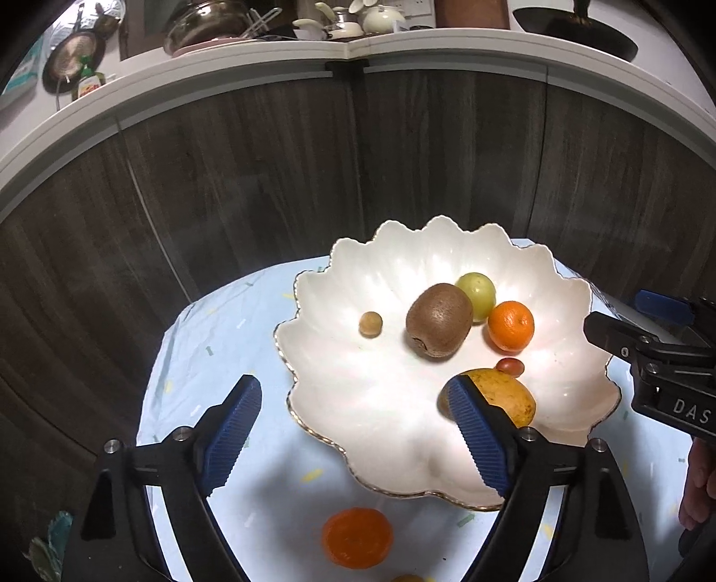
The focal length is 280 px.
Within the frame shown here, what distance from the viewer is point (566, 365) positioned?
19.5 centimetres

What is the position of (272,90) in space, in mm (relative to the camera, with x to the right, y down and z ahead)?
(-139, -359, 341)

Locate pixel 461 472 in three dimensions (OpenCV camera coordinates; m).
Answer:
(0.073, 0.115, 0.156)

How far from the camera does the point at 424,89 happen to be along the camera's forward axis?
359 millimetres

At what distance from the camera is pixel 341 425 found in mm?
173

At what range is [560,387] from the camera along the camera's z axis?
185mm

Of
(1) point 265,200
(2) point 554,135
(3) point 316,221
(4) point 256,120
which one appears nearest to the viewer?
(2) point 554,135

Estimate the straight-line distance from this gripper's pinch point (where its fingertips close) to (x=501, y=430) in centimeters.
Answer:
7.5

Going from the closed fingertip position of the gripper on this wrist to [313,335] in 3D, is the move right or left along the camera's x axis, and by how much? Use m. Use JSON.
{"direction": "left", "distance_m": 0.034}

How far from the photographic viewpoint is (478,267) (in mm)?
289

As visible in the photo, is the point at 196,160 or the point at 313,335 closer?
the point at 313,335

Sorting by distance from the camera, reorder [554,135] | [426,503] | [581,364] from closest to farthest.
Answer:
[426,503] → [581,364] → [554,135]

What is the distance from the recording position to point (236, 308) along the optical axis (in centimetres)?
31.6

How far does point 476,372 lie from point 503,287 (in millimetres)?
132

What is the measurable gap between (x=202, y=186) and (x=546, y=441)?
46.4cm

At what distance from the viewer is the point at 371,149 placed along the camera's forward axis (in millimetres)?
522

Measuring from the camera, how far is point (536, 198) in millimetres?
354

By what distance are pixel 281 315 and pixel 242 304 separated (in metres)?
0.061

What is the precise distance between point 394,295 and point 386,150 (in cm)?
37.1

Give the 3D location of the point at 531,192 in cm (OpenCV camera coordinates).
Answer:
(28.6, -18.4, 35.4)

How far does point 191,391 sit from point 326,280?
176 mm

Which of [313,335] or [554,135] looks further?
[554,135]

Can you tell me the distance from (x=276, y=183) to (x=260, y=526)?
49.0 centimetres

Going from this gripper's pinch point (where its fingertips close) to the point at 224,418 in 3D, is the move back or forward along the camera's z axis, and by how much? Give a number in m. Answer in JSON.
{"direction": "back", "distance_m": 0.055}

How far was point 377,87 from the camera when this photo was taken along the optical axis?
16.15 inches

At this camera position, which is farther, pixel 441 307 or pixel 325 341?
pixel 325 341

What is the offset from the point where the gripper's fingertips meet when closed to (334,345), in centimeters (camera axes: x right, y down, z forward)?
(-1.8, 0.0, 11.0)
